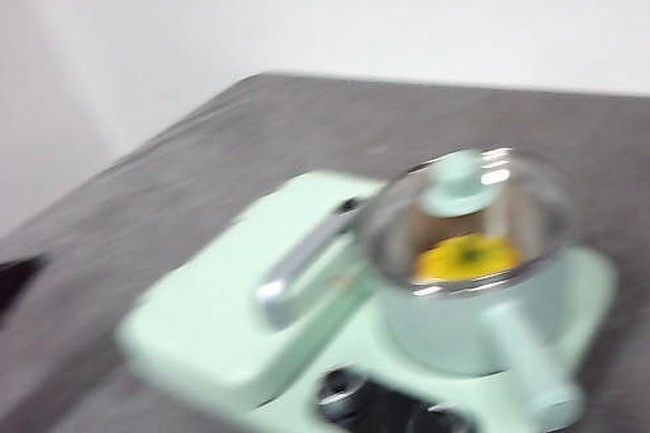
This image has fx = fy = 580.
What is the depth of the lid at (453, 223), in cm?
40.7
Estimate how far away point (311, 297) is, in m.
0.47
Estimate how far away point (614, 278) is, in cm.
54.5
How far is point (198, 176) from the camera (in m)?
0.86
